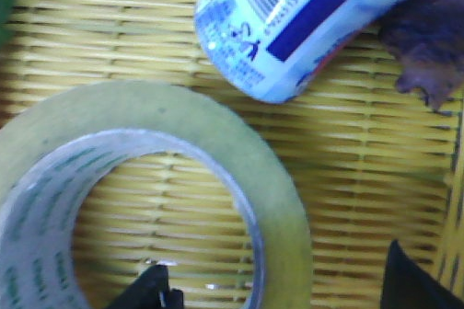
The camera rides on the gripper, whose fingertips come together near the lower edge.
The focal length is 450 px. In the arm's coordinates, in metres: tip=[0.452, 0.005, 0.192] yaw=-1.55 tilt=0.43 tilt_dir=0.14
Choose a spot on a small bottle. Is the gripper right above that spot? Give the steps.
Small bottle: at (274, 20)
Spot straight below the gripper: (284, 283)
Gap right in the picture: about -0.001 m
Gap up in the picture: about 0.079 m
Picture right, in the arm's axes = (cos(yaw), sin(yaw)) = (cos(-1.55), sin(-1.55)) = (0.021, -1.000)
Picture up, in the arm's axes = (-sin(yaw), cos(yaw)) = (1.000, 0.021)
Move = gap right * picture right + gap up * picture up = -0.001 * (0.021, -1.000) + 0.079 * (1.000, 0.021) = (0.079, 0.003) m
Target = tip + move = (0.452, 0.005) + (0.079, 0.003) = (0.531, 0.008) m
Distance to move = sqrt(0.079^2 + 0.003^2) = 0.079 m
Lined up (within 0.02 m)? 0.079 >= 0.02, so no
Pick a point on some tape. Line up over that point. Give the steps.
Tape: at (40, 165)
Spot straight below the gripper: (284, 283)
Gap right in the picture: about -0.072 m
Gap up in the picture: about 0.037 m
Picture right, in the arm's axes = (cos(yaw), sin(yaw)) = (cos(-1.55), sin(-1.55)) = (0.021, -1.000)
Picture up, in the arm's axes = (-sin(yaw), cos(yaw)) = (1.000, 0.021)
Move = gap right * picture right + gap up * picture up = -0.072 * (0.021, -1.000) + 0.037 * (1.000, 0.021) = (0.035, 0.073) m
Target = tip + move = (0.452, 0.005) + (0.035, 0.073) = (0.487, 0.078) m
Distance to move = sqrt(0.035^2 + 0.073^2) = 0.081 m
Lined up before moving (within 0.02 m)? 0.081 >= 0.02, so no
